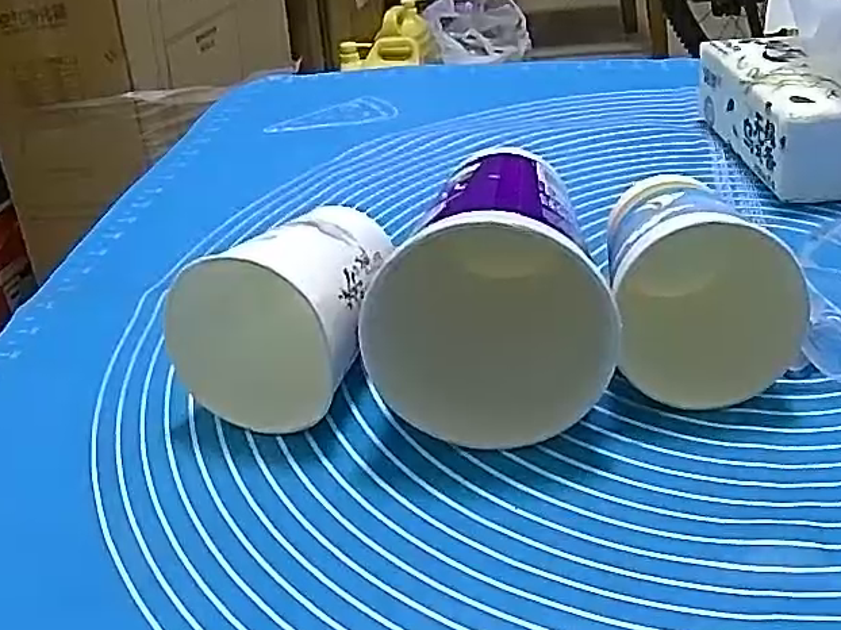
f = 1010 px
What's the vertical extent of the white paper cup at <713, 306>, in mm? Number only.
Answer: 65
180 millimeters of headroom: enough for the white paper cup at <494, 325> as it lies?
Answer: yes
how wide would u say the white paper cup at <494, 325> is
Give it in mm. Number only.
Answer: 77
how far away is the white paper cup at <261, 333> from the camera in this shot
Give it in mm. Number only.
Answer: 326
